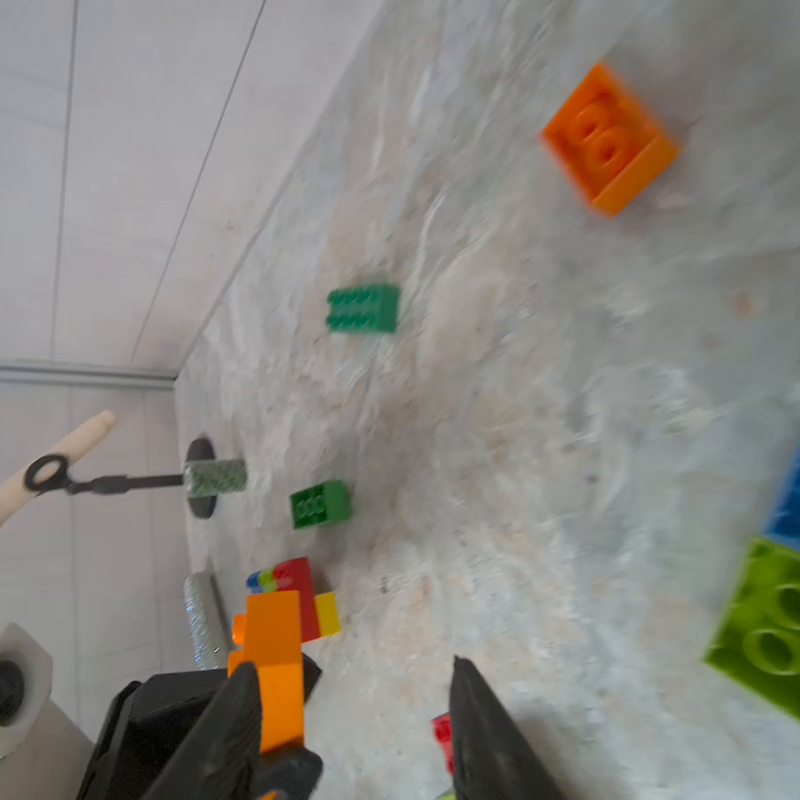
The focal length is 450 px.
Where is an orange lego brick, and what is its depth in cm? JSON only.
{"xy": [610, 145], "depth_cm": 19.5}
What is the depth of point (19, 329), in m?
0.653
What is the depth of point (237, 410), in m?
0.609
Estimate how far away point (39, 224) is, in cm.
48.2
